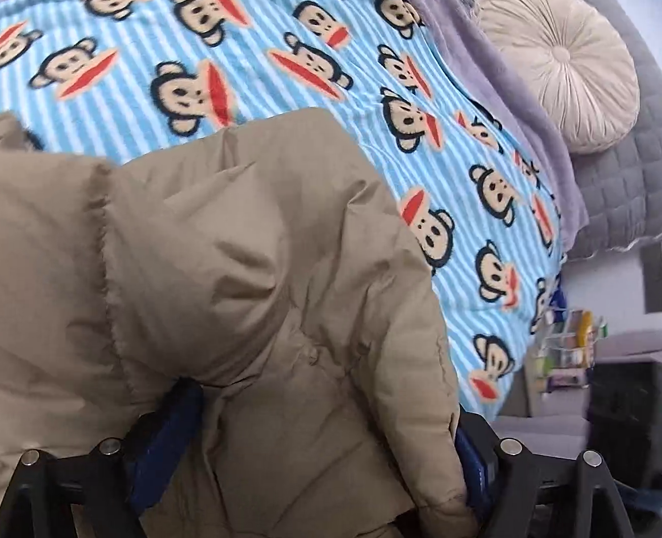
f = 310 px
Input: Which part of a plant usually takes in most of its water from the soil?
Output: The roots
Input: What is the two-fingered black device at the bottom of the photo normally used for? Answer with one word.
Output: Gripping
Input: Is the lilac sheet @ (x=501, y=76) or the blue striped monkey-print blanket @ (x=207, y=37) the nearer one? Tell me briefly.
Output: The blue striped monkey-print blanket, it seems.
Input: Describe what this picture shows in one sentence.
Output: A gripper with black and blue fingers is at a puffy tan garment lying on a blue striped blanket printed with cartoon monkey faces.
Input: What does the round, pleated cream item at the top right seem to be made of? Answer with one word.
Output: Fabric
